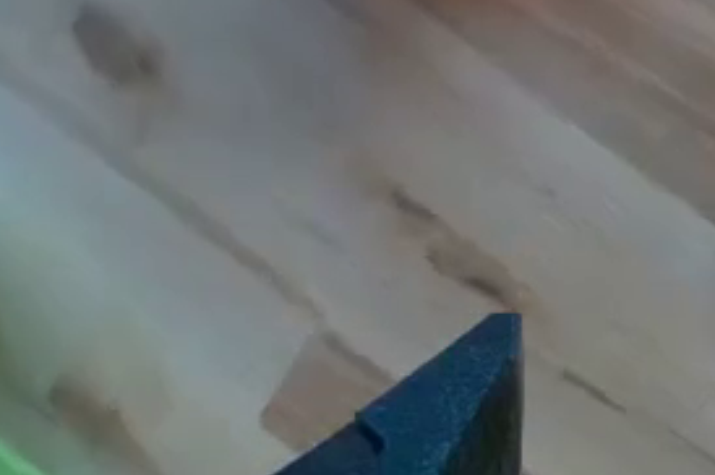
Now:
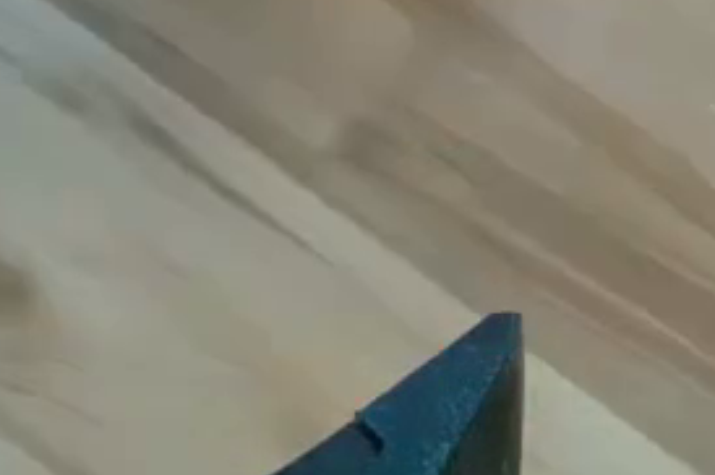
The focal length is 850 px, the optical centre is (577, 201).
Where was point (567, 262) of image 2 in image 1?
[573, 23]
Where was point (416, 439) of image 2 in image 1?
on the gripper
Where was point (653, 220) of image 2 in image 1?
out of view
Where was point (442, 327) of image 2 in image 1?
[473, 81]
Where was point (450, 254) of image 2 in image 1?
[480, 21]
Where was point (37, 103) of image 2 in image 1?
out of view
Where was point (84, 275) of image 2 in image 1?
[198, 49]
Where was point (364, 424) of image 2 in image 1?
on the gripper
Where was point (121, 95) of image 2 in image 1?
out of view
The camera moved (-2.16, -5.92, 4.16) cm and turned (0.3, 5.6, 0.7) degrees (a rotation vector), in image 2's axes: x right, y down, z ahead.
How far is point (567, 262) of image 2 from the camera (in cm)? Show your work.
Match in image 1: (573, 23)
Lens distortion: small
Corrected for the turn = (573, 23) rotated by (-0.3, -5.6, -0.7) degrees = (488, 27)
Shift in y = 27 - 262 = -235 px
Pixels from centre = 27 - 201 = -174 px
Depth = (focal length * move down - pixels from centre * move ahead) / shift = (850 * (-5.92) - (-174) * 4.16) / (-235) = (-5032 - (-723.84)) / (-235) = -4308.16 / (-235) = 18.3 cm
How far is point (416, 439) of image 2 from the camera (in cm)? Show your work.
Match in image 1: it moves with the camera, so can't triangulate
Depth ~ 6.9 cm
